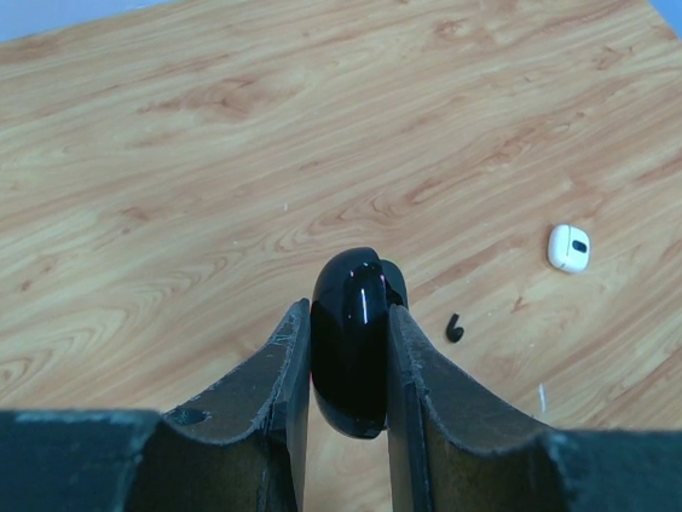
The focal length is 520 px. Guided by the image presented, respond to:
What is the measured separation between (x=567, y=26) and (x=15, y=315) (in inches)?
30.28

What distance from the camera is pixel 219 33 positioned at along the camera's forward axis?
61.2 cm

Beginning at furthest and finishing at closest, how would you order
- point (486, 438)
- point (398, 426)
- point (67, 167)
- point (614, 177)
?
point (614, 177)
point (67, 167)
point (398, 426)
point (486, 438)

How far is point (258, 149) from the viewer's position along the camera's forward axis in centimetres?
56.5

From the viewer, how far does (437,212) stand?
0.579 metres

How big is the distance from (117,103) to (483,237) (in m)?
0.418

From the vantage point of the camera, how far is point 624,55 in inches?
28.95

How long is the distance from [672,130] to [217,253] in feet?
2.064

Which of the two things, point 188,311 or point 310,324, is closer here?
point 310,324

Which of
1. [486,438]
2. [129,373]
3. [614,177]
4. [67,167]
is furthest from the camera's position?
[614,177]

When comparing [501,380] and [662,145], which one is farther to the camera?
[662,145]

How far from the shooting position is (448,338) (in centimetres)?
52.5

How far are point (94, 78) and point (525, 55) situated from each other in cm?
53.5

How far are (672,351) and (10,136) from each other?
0.734 metres

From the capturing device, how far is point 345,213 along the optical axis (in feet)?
1.826

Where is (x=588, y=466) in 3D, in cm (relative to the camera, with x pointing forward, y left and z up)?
(3.5, -1.7, -1.4)

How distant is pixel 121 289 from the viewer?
19.09 inches

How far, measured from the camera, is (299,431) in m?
0.107

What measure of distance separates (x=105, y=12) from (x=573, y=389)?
2.135 ft

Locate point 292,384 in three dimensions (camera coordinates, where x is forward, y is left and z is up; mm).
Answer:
(95, 9, -23)

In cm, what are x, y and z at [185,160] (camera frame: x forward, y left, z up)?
(54.5, 16.0, 9.9)

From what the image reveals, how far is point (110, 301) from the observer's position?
47.9cm

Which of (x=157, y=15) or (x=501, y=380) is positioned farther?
(x=157, y=15)
